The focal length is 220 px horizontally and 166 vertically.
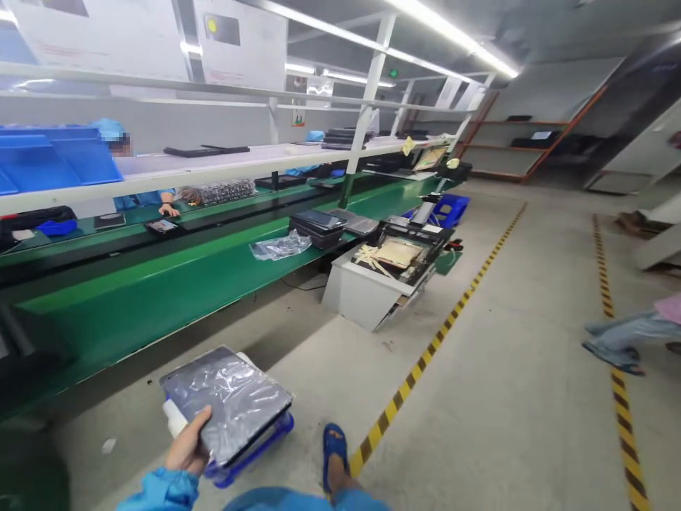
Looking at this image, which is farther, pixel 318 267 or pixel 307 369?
pixel 318 267

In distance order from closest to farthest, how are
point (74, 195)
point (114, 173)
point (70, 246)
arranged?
1. point (74, 195)
2. point (114, 173)
3. point (70, 246)

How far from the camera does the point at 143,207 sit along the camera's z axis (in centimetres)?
141.7

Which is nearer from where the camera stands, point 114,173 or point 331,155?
point 114,173

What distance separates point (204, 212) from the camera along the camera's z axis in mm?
1308

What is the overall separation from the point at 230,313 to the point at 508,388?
1622 mm

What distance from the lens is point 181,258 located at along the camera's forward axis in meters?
0.846

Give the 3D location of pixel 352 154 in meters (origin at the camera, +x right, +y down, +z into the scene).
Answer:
(0.055, -0.767, 1.351)

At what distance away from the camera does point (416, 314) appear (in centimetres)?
183.1

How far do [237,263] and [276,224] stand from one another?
0.433 metres

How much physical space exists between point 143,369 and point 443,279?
7.783 ft

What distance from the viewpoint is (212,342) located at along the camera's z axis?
1104 mm

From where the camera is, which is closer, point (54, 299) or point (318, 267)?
point (54, 299)

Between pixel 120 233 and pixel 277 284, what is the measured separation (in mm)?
1062

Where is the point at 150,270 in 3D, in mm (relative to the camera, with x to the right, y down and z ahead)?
(-752, 82, 736)

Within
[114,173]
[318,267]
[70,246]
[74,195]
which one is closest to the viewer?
[74,195]

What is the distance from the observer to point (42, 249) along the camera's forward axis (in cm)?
79.1

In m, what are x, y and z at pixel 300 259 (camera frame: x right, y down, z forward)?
(-0.190, 0.023, 1.034)

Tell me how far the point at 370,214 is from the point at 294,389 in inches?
64.15

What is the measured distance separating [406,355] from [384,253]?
869 millimetres

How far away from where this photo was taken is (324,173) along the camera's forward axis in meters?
2.470

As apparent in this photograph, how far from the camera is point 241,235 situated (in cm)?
106.9

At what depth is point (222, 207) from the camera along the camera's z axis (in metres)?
1.435
